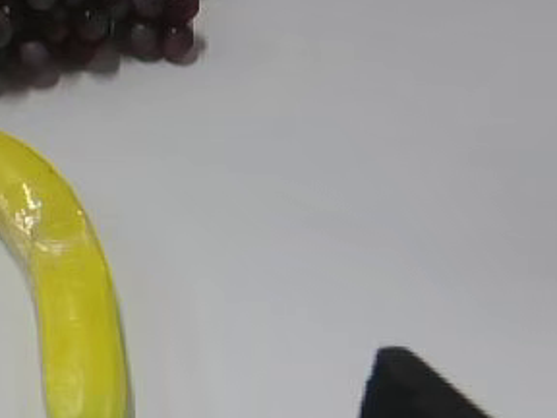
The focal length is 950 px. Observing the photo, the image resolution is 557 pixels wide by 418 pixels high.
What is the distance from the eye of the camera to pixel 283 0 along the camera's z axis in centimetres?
53.9

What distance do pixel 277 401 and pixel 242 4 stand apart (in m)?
0.242

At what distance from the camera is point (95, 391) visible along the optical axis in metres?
0.333

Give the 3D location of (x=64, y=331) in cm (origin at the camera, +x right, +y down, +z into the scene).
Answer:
(-7.9, 4.6, 34.5)

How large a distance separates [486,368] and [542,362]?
2.6 cm

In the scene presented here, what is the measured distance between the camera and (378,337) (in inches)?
16.16

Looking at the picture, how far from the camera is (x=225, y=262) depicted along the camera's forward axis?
0.418 meters

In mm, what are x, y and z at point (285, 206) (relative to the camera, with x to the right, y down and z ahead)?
(3, -1, 446)

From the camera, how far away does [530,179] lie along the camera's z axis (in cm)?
48.7

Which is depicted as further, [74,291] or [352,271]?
[352,271]

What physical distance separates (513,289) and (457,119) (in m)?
0.104

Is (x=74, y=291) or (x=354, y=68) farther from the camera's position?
(x=354, y=68)

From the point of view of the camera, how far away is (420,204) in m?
0.463

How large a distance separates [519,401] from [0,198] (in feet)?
0.754

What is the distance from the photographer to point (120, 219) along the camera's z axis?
422 mm

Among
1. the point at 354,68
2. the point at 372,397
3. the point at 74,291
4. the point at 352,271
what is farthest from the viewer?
the point at 354,68

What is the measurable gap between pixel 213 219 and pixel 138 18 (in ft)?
0.399

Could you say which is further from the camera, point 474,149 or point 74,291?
point 474,149

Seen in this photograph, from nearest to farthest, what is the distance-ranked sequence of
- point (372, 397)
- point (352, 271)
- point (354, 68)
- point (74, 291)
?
1. point (372, 397)
2. point (74, 291)
3. point (352, 271)
4. point (354, 68)

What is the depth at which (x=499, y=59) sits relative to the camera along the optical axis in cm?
54.0

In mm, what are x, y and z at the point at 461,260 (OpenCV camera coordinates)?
(82, 23, 446)

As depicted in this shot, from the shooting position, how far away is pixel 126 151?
17.62 inches

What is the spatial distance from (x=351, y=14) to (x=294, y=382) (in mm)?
237
